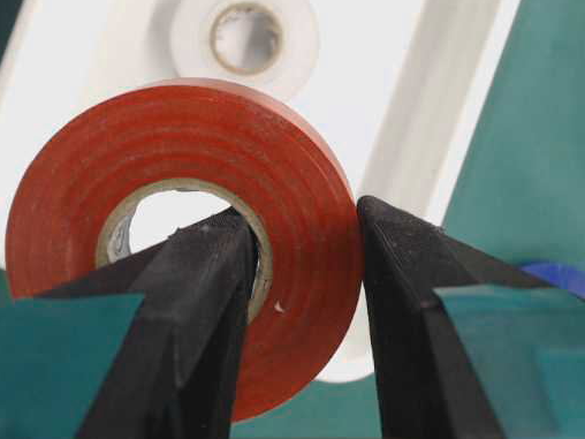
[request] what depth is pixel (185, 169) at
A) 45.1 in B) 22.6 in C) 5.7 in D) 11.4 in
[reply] C
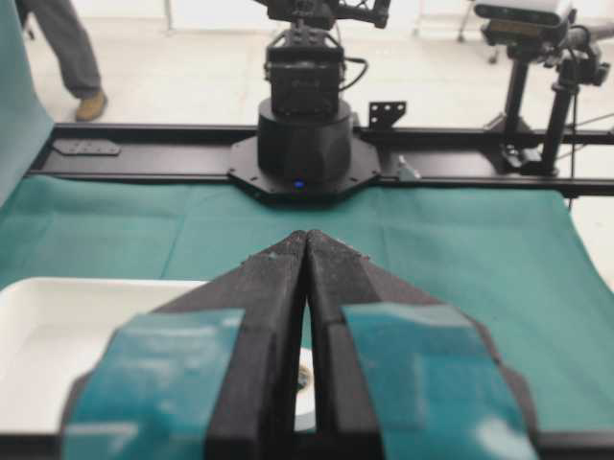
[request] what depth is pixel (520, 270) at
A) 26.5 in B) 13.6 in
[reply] A
